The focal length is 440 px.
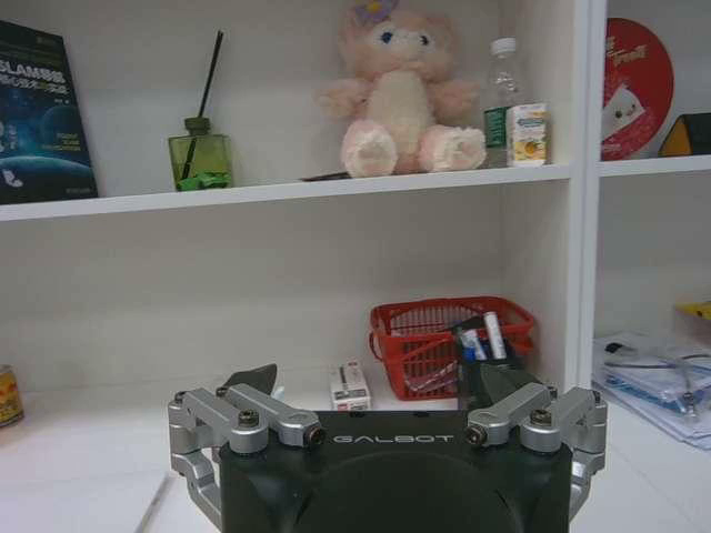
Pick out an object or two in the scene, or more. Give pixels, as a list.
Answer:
- red mesh basket (446, 339)

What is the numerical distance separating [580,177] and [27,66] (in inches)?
31.12

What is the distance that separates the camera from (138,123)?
726 millimetres

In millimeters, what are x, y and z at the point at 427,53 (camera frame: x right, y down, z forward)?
(102, -321, 638)

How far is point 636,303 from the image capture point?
2.745 ft

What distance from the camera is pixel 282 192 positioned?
451 millimetres

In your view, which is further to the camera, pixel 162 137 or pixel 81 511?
pixel 162 137

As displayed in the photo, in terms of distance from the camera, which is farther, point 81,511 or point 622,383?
point 622,383

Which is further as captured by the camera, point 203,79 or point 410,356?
point 203,79

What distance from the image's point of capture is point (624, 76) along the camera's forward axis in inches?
26.72

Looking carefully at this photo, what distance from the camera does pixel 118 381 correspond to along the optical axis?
0.817m

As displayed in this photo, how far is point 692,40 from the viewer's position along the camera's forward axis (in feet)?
2.440

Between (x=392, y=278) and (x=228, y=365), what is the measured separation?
1.145 ft

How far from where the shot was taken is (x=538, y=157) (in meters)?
0.575

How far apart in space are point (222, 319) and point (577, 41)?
68.5 cm

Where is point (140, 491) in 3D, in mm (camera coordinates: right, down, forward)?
(-248, 250, 497)

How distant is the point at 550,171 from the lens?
0.541 metres

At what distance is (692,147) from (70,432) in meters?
1.058
